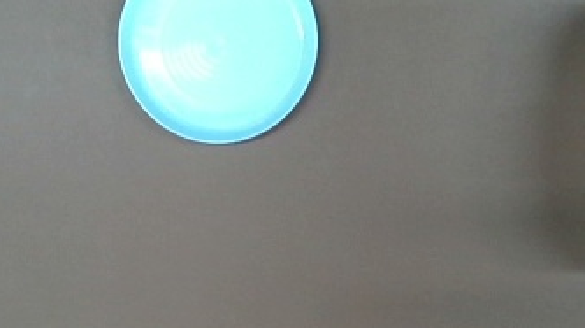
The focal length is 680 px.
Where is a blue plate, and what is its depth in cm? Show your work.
Location: (218, 27)
Opposite edges: (120, 41), (317, 41)
Apparent size = 317 - 120 = 197 px
Real size ≈ 18.3 cm
Depth = focal length × real size / apparent size = 680 × 18.3 / 197 = 63.2 cm
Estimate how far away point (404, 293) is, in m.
0.68
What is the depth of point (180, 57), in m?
0.64
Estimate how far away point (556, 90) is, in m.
0.64
